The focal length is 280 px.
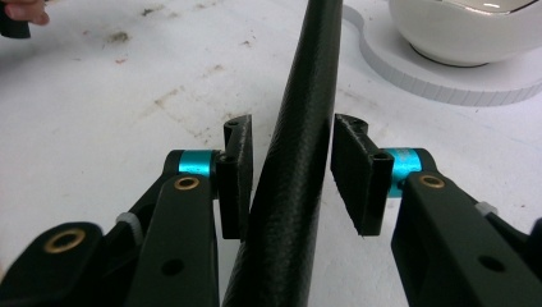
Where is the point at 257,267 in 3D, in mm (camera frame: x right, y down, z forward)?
(-4, 33, 79)

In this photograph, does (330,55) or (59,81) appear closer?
(330,55)

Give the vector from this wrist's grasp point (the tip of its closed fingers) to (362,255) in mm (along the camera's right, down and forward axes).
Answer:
(43, 51, 44)

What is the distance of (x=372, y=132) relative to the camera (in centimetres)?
21.2

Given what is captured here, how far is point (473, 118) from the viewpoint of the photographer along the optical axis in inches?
8.45

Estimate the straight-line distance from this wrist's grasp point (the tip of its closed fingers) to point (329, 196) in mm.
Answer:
77

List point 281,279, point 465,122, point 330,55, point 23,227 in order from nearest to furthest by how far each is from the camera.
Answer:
point 281,279
point 330,55
point 23,227
point 465,122

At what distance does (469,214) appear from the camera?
0.063 m

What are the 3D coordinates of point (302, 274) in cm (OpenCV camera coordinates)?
(0.9, 3.6, 8.2)

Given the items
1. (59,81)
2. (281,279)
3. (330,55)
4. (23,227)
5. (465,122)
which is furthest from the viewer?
(59,81)

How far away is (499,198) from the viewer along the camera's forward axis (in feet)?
0.564

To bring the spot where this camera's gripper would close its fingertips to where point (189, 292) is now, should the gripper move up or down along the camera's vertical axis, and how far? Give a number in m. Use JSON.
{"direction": "down", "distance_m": 0.017}

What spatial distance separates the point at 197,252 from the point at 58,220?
7.12 inches

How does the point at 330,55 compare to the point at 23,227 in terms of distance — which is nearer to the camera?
the point at 330,55

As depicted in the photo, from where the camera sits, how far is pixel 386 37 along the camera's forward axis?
10.57 inches

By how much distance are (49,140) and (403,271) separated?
27.2 cm

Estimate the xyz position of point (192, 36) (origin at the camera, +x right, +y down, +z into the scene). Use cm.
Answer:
(-9.1, -13.5, 32.1)

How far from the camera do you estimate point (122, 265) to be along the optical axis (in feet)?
0.197

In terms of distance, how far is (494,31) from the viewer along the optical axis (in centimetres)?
18.4

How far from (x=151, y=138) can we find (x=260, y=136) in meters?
0.088

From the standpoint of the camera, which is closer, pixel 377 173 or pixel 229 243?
pixel 377 173

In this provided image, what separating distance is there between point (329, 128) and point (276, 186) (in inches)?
1.77

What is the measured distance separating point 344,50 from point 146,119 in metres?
0.202

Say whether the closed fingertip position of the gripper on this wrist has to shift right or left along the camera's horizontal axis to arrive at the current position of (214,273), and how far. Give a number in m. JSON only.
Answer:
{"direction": "left", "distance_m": 0.019}

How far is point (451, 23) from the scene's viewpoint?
0.192 m

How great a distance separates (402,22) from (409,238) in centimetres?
21.7

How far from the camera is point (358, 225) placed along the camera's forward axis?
9.1 cm
